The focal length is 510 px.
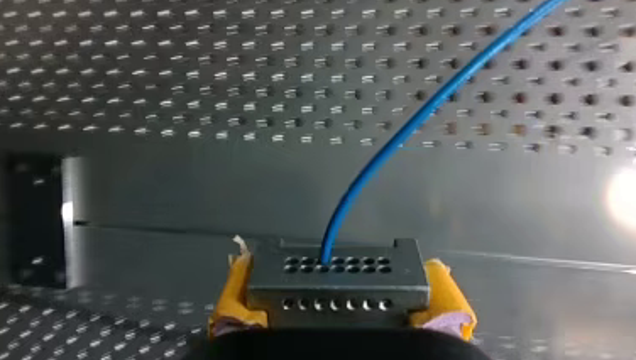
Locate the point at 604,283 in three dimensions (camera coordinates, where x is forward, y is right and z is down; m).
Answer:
(0.306, 0.175, 0.063)

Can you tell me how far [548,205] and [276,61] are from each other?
19.6cm

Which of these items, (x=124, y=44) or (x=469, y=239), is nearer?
(x=469, y=239)

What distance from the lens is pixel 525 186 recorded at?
1.026 feet

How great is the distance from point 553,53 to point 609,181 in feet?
0.275

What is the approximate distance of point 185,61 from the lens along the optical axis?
0.354 metres

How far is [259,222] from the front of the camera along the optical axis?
0.350 metres

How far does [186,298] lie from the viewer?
36.4 cm

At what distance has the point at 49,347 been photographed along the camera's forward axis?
390 mm

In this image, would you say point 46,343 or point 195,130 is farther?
point 46,343

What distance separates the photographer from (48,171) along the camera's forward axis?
14.75 inches

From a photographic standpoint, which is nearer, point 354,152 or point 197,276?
point 354,152

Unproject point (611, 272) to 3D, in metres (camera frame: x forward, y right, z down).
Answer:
(0.305, 0.179, 0.057)

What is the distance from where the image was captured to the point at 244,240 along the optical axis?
13.86 inches

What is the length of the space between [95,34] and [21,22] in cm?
6.0

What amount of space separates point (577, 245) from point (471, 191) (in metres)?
0.071

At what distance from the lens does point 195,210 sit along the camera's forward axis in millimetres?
359
